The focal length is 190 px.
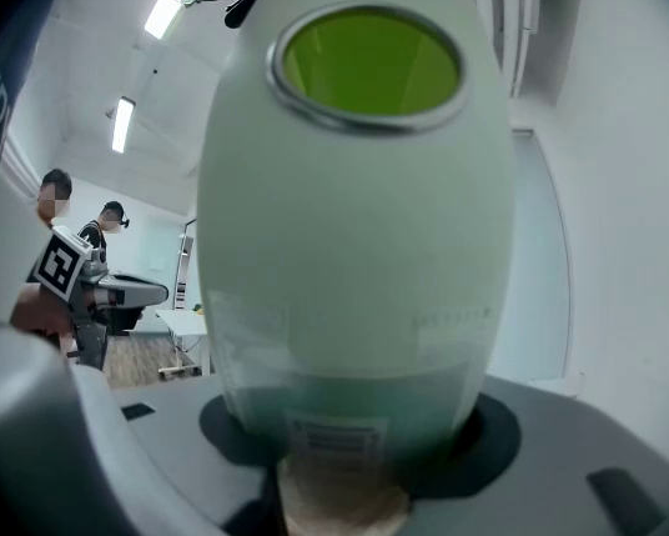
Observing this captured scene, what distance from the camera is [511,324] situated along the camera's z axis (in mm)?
678

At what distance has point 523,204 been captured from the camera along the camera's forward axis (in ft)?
2.31

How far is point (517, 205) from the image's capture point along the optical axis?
73.1 cm

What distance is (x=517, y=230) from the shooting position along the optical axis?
28.32 inches

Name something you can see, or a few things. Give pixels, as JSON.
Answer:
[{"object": "printed label", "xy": [328, 435]}]

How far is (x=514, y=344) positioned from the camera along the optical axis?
2.128 feet

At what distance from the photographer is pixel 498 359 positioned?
0.68m

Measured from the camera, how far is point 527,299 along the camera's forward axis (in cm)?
65.0

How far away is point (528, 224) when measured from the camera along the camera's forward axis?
68.3 cm
